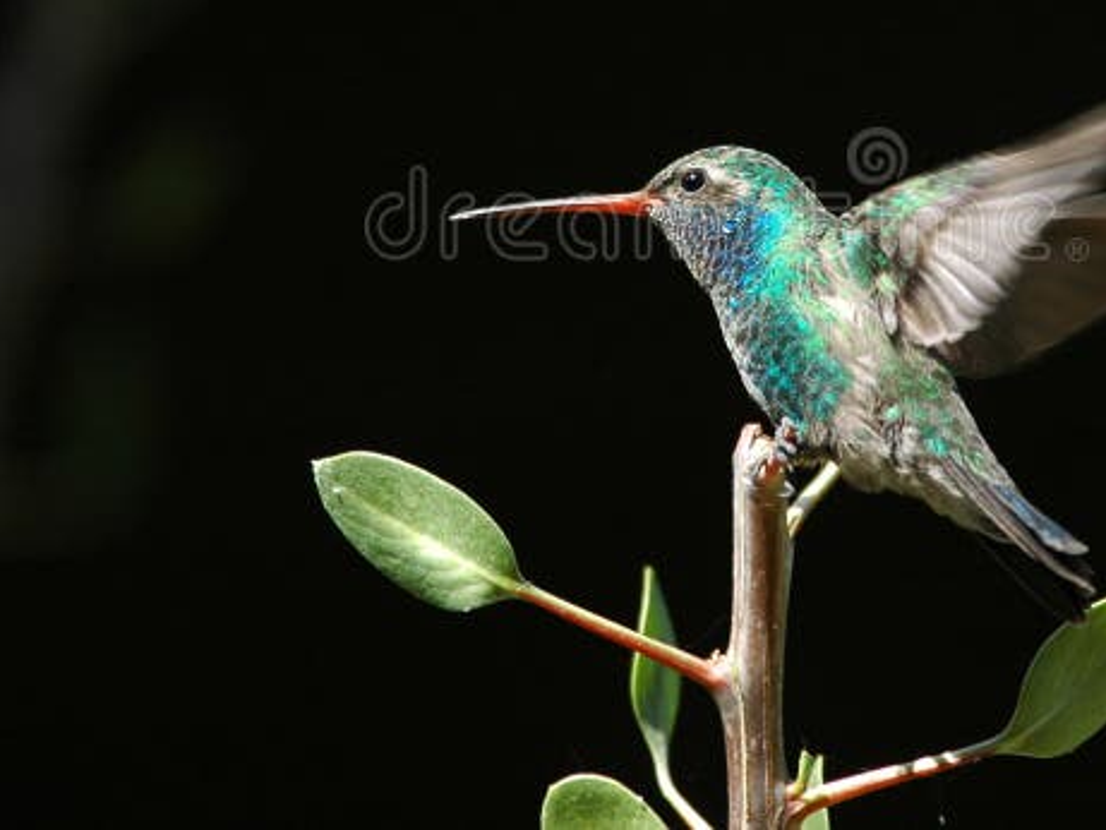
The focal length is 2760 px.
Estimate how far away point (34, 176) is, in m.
0.339
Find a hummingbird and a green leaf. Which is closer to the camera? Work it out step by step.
Hummingbird: at (922, 293), depth ≈ 30.4 cm
Green leaf: at (418, 531), depth ≈ 22.4 cm
Comparison: 22.4 < 30.4
Closer to the camera: green leaf
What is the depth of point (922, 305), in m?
0.303
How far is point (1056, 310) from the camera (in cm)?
28.5
